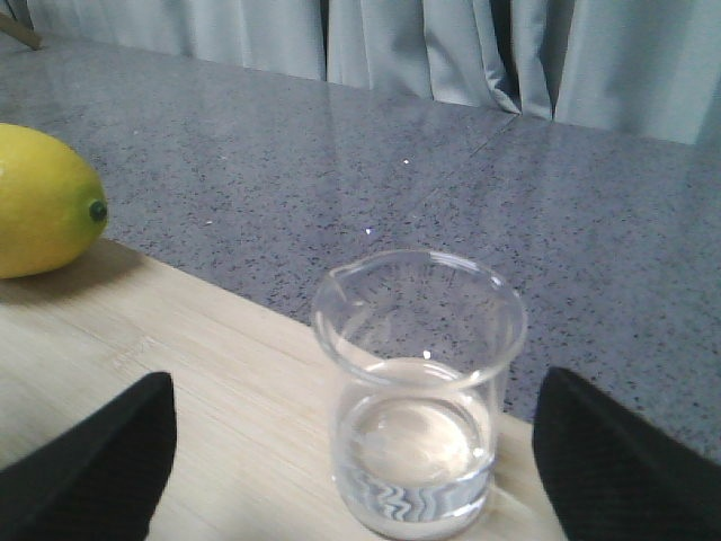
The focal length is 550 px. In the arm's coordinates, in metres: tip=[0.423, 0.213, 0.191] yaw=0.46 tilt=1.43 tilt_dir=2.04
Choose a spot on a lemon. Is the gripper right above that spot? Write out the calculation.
Lemon: at (53, 205)
Where the gripper would land: (367, 408)
Error right in the picture ~ -0.118 m
Error up in the picture ~ 0.110 m
Picture right, in the arm's axes = (cos(yaw), sin(yaw)) = (cos(0.46), sin(0.46)) = (0.896, 0.444)
Picture up, in the arm's axes = (-sin(yaw), cos(yaw)) = (-0.444, 0.896)
Move = error right * picture right + error up * picture up = -0.118 * (0.896, 0.444) + 0.110 * (-0.444, 0.896) = (-0.155, 0.046) m
Goal = tip + move = (0.423, 0.213) + (-0.155, 0.046) = (0.268, 0.259) m
Length of the move = sqrt((-0.155)**2 + 0.046**2) = 0.162 m
Lined up (within 0.02 m)? 0.162 >= 0.02, so no
